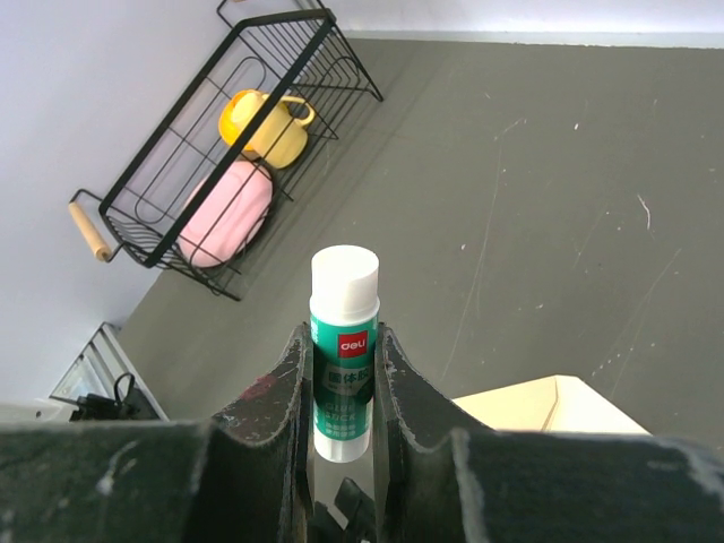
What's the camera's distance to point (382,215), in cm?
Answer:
I'd estimate 59.3 cm.
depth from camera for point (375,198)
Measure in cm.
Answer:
I'd say 61.4 cm.
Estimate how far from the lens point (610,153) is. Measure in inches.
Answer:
Its depth is about 18.4 in.
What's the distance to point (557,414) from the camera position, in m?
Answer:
Estimated at 0.381 m.
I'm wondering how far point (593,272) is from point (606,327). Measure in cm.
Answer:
I get 5.7 cm.
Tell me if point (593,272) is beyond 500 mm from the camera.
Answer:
No.
